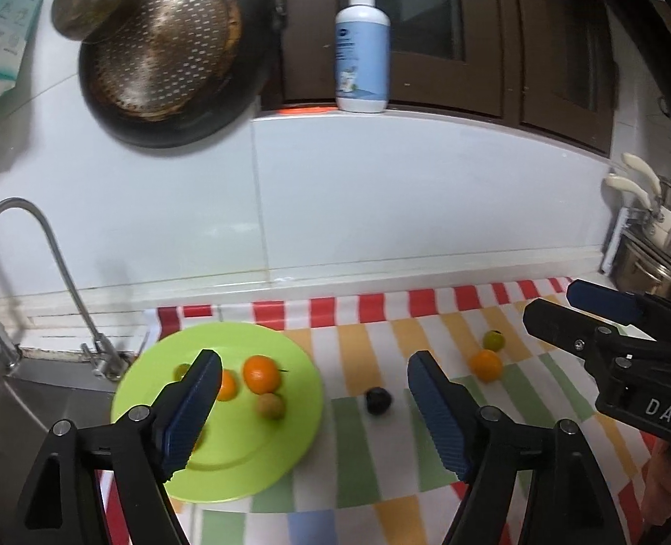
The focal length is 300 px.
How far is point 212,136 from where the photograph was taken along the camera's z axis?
0.27 m

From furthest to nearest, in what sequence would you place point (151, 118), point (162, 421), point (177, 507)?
point (151, 118)
point (177, 507)
point (162, 421)

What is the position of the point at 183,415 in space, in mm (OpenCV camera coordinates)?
(-44, 42, 71)

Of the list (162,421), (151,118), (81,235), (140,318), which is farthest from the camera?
(140,318)

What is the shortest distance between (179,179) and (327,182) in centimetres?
16.9

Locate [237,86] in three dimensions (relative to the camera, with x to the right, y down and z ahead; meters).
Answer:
(-0.088, -0.174, 0.226)

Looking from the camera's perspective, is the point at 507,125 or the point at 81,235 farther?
the point at 507,125

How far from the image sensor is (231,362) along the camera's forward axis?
305 mm

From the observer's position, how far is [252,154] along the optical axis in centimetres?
29.3

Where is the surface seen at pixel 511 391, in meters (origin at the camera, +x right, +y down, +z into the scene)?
(0.202, 0.132, 0.274)

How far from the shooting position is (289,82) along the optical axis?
0.31 m

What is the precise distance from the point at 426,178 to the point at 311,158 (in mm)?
143

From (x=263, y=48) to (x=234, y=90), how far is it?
0.05 m

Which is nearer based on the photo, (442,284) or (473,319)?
(473,319)

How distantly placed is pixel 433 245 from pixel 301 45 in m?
0.32

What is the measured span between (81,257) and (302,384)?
0.35 meters

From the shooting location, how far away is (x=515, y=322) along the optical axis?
37.1 centimetres

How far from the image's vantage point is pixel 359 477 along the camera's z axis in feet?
0.68

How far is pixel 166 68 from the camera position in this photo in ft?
0.62

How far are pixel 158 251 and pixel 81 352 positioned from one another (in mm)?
205

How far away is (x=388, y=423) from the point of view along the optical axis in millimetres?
254

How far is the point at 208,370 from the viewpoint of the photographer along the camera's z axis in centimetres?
9.4

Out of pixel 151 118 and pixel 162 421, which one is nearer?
pixel 162 421
